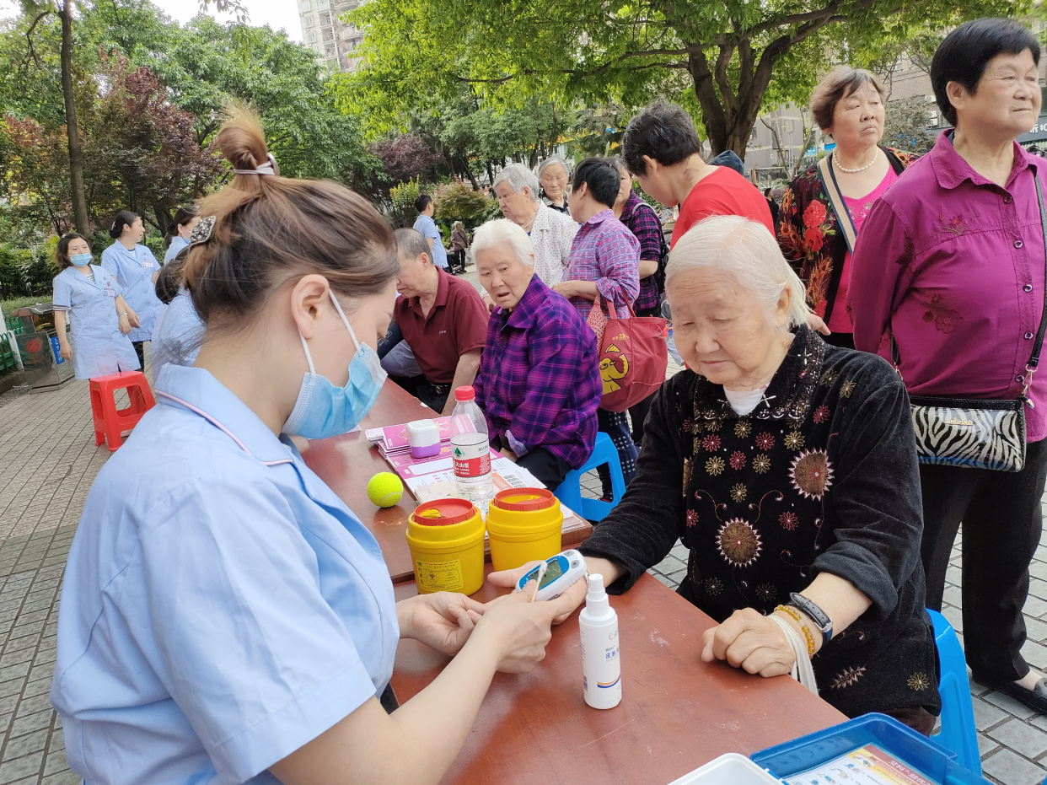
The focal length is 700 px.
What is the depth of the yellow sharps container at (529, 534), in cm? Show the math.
Edges: (521, 487), (521, 565)
True size ~ 18.0 cm
Size in the image = 565 - 487 = 78 px
Depth = focal length * true size / size in the image = 700 * 18.0 / 78 = 161.5 cm
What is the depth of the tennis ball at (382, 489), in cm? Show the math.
Edges: (366, 489), (403, 489)
True size ~ 11.5 cm
Size in the image = 403 - 366 = 37 px
Depth = focal length * true size / size in the image = 700 * 11.5 / 37 = 217.6 cm
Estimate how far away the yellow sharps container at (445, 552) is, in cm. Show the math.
Edges: (445, 498), (445, 591)
True size ~ 20.9 cm
Size in the image = 591 - 498 = 93 px
Depth = focal length * true size / size in the image = 700 * 20.9 / 93 = 157.3 cm
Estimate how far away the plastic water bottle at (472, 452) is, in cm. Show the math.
Edges: (469, 386), (484, 520)
True size ~ 39.5 cm
Size in the image = sqrt((484 - 469)**2 + (520 - 386)**2) = 135 px
Depth = focal length * true size / size in the image = 700 * 39.5 / 135 = 204.8 cm
